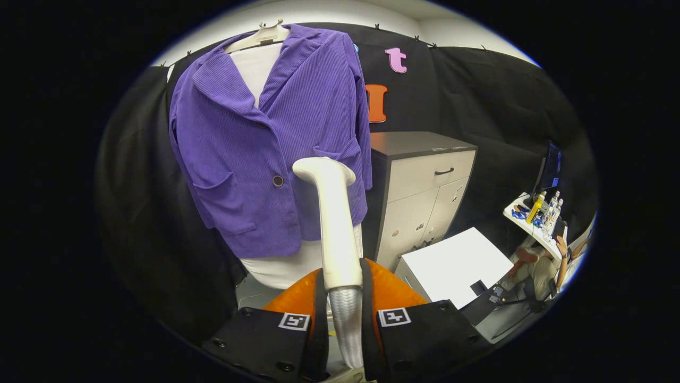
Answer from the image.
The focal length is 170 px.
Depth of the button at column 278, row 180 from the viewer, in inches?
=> Somewhere near 12.9 inches.
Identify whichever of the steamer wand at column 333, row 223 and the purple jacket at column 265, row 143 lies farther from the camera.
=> It's the purple jacket.
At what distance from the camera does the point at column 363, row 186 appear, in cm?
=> About 43.8 centimeters from the camera.
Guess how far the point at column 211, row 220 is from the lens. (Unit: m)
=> The depth is 0.415 meters.
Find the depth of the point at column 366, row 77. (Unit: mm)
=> The camera is 872 millimeters from the point at column 366, row 77.
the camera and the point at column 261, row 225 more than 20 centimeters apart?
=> yes
